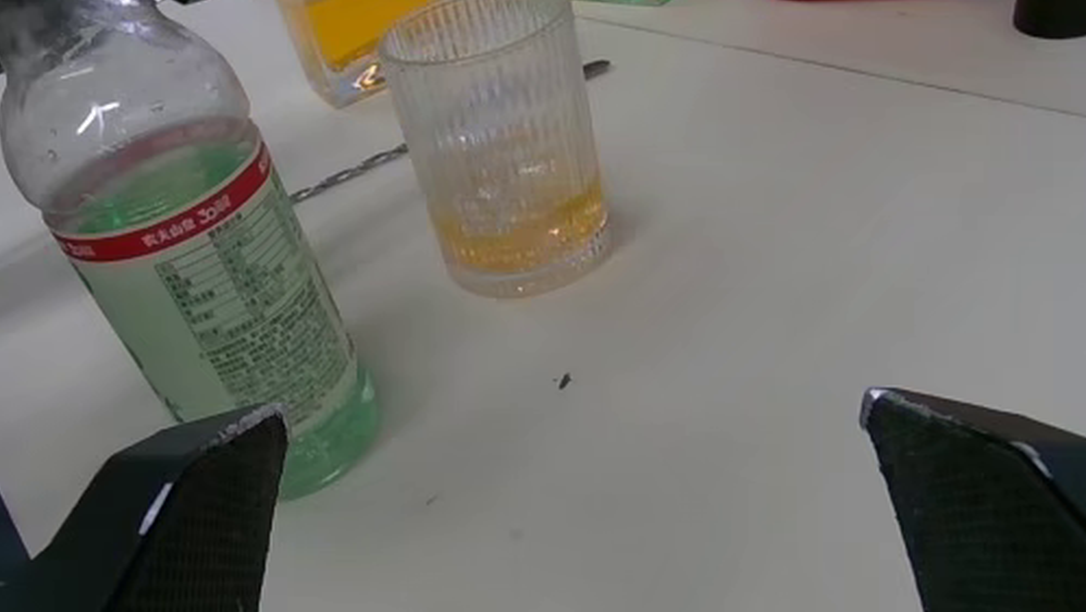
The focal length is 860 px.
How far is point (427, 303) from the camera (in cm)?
32.8
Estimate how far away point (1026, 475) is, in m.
0.073
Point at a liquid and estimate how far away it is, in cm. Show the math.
Pixel: (227, 319)
Endpoints: (131, 148), (337, 476)
Apparent span = sqrt((337 - 131)**2 + (476 - 148)**2) = 387 px
Real span ~ 11.0 cm
Depth = focal length * real span / apparent span = 860 * 11.0 / 387 = 24.4 cm
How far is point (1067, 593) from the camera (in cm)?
6.8
